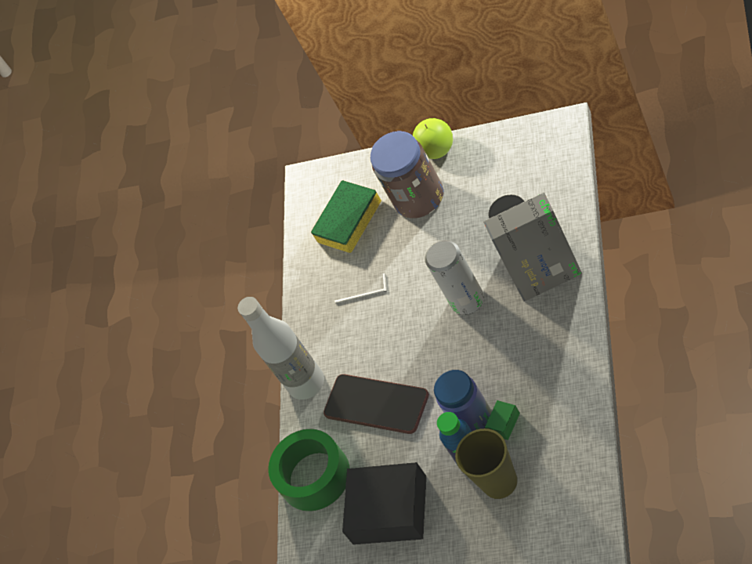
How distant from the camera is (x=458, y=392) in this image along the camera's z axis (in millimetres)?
2614

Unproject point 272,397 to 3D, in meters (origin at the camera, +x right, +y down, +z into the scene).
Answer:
(-0.211, 0.235, 3.832)

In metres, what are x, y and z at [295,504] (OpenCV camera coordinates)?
(-0.115, 0.319, 2.702)

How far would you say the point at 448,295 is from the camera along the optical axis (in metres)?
2.754

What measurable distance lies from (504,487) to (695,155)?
1400 millimetres

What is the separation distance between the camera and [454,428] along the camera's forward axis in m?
2.575

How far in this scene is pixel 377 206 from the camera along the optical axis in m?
2.953

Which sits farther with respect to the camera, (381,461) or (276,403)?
(276,403)

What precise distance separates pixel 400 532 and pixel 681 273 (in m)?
1.248

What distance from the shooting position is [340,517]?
8.829 ft

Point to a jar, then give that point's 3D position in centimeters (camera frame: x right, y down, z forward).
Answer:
(462, 399), at (12.0, 16.2, 260.7)

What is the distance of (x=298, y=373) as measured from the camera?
2757mm

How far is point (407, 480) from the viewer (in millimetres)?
2631

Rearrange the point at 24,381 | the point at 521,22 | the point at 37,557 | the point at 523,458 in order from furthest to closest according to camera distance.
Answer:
the point at 24,381 → the point at 37,557 → the point at 521,22 → the point at 523,458

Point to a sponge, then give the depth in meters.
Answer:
(346, 216), 2.927 meters

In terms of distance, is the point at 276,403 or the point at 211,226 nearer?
the point at 276,403

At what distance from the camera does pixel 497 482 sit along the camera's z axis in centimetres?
256.7

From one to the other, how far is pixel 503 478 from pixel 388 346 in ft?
1.108

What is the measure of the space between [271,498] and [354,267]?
3.058 feet
